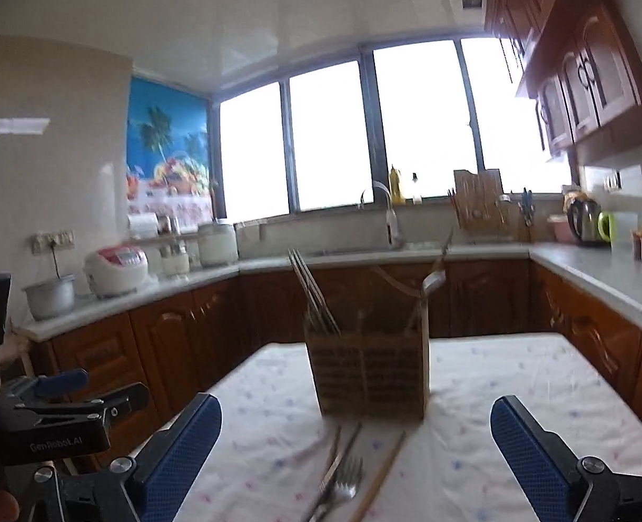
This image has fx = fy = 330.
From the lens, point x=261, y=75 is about 2.32 m away.
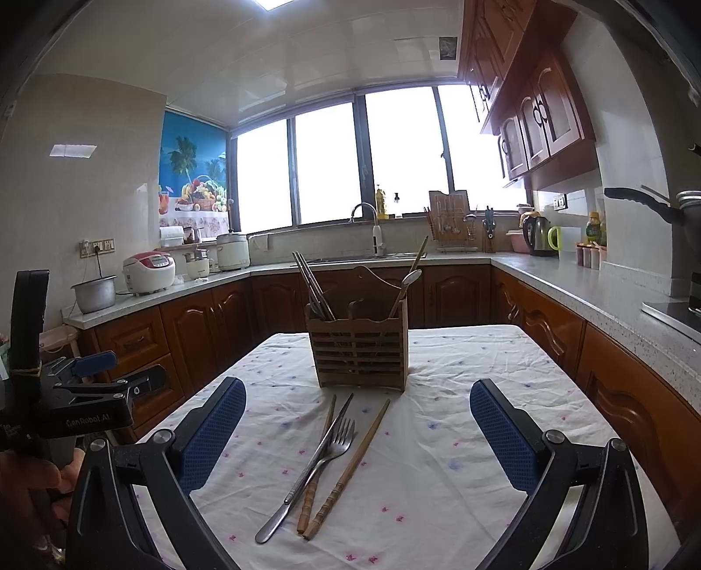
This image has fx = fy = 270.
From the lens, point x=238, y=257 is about 1.89 m away.
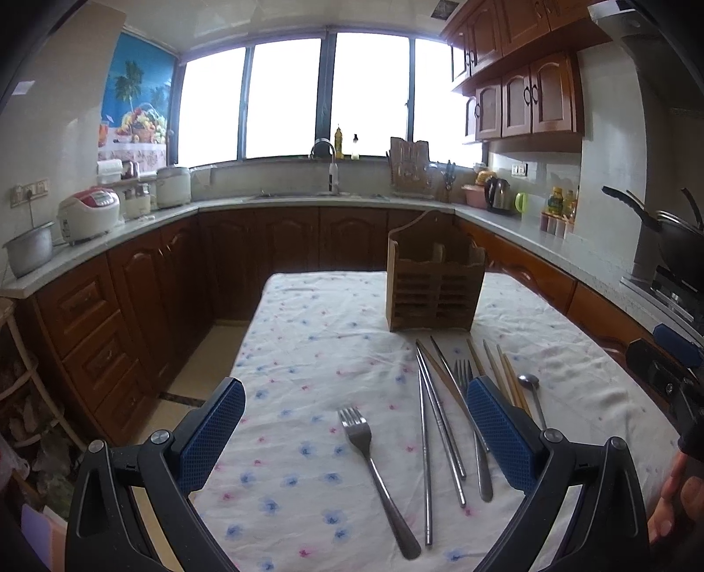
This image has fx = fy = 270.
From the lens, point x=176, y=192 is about 1.38 m away.
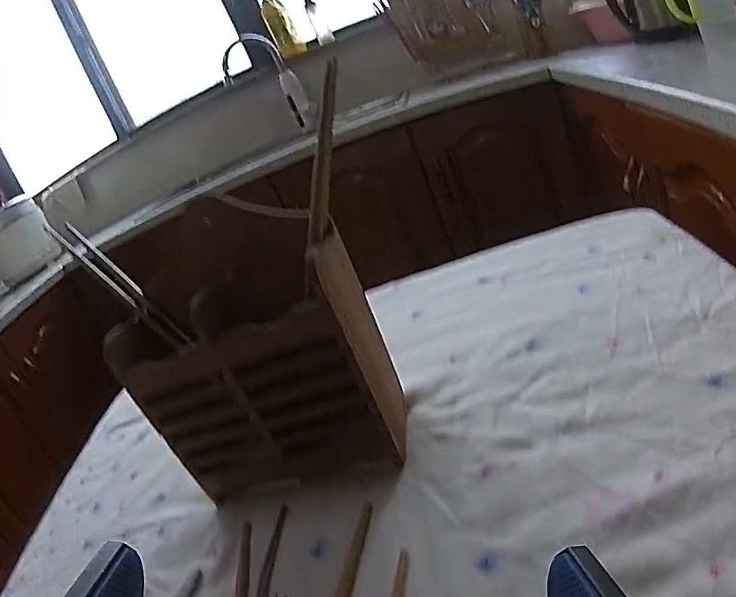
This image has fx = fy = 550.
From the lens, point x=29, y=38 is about 1.83 m away.
